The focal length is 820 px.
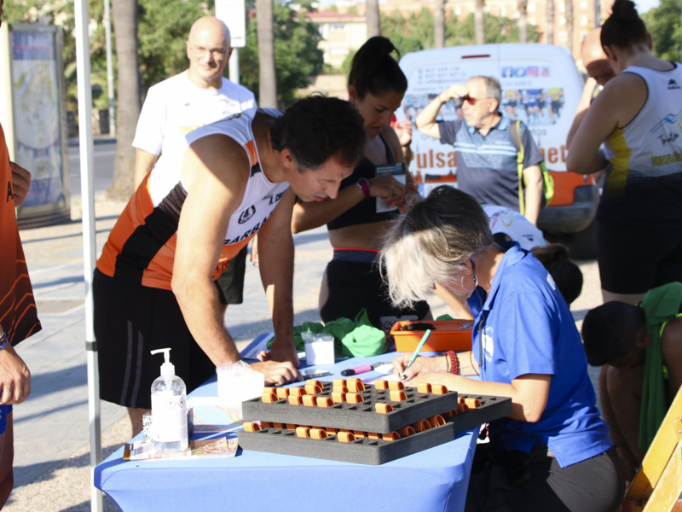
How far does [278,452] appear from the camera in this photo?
1.82m

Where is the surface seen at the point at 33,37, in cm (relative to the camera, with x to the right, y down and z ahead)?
(-407, -289, 1093)

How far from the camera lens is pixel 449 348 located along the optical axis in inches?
110

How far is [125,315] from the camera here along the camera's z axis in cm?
260

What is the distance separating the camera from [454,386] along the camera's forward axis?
2.19 meters

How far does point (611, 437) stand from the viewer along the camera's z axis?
10.8 ft

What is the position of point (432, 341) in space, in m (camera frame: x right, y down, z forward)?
(0.31, 0.29, 2.79)

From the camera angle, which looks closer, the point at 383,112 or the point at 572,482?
the point at 572,482

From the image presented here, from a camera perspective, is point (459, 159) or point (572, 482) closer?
point (572, 482)

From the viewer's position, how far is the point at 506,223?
425cm

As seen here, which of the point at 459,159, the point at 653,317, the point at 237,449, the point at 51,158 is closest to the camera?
the point at 237,449

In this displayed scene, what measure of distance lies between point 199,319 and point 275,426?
457 millimetres

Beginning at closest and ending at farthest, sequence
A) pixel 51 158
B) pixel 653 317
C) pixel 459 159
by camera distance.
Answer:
1. pixel 653 317
2. pixel 459 159
3. pixel 51 158

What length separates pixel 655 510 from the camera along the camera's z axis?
206cm

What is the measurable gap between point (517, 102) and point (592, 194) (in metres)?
1.07

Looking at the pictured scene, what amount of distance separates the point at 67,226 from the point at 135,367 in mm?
9320

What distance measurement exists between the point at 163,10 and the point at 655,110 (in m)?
42.2

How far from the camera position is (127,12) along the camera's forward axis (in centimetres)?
1305

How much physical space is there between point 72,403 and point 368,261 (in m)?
2.03

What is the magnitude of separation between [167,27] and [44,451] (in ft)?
136

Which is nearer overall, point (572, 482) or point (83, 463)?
point (572, 482)

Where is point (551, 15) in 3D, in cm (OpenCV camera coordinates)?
(991, -1132, 3881)

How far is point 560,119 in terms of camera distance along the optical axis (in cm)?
711
